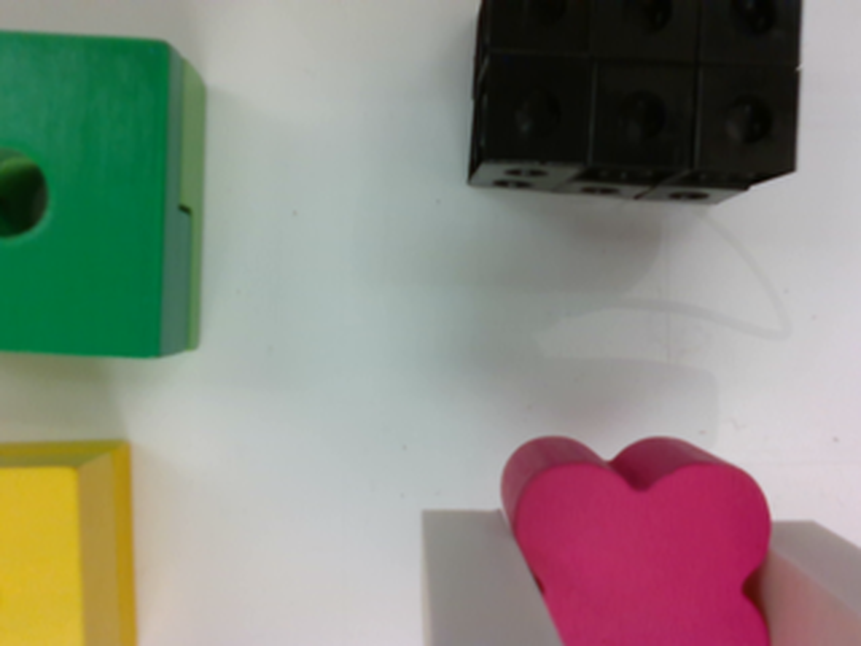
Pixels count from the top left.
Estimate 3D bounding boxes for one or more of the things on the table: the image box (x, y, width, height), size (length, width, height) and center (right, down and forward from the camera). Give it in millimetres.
- black cube block: [471, 54, 121, 137], [21, 20, 37], [18, -39, 169] mm

